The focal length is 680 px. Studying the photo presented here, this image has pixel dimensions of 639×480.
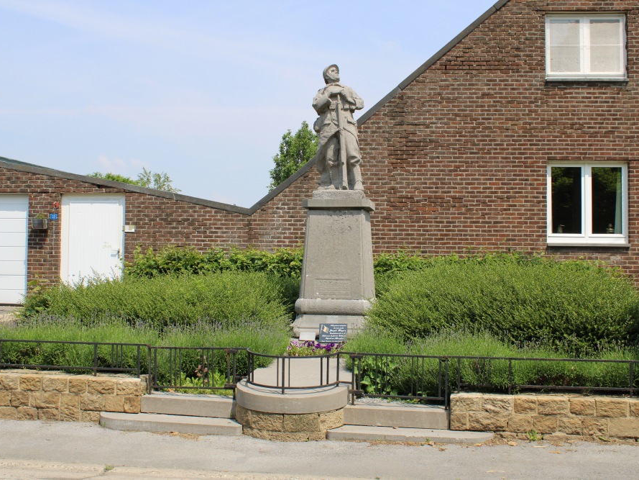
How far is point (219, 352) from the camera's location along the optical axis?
6.50 meters

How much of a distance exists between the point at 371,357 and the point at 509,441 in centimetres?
143

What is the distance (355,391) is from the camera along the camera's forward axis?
5786 millimetres

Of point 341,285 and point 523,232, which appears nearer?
point 341,285

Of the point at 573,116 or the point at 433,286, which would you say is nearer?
the point at 433,286

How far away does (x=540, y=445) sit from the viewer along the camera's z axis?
17.5 feet

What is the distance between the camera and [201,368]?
6.43m

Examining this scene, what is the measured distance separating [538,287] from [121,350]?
4.35 m

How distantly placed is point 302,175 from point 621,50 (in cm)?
609

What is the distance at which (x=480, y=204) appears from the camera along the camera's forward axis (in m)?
12.0

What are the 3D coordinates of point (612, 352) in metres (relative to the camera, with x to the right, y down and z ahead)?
(2.79, 1.07, 6.40)

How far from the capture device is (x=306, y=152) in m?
35.4

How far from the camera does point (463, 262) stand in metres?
11.0

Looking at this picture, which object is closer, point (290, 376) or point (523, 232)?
point (290, 376)

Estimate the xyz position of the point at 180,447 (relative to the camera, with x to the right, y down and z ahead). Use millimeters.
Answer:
(-1089, 1617, 5290)

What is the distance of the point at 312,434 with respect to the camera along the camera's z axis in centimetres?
540

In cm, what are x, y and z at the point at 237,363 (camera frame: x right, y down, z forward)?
(-79, 119, 652)

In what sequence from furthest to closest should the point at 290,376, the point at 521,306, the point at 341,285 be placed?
the point at 341,285, the point at 521,306, the point at 290,376

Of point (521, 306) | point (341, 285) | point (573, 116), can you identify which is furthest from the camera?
point (573, 116)

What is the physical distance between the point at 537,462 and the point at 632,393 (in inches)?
48.5

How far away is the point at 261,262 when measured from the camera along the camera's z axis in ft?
38.7

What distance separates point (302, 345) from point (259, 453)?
8.21 ft

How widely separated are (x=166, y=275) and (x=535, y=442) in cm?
708
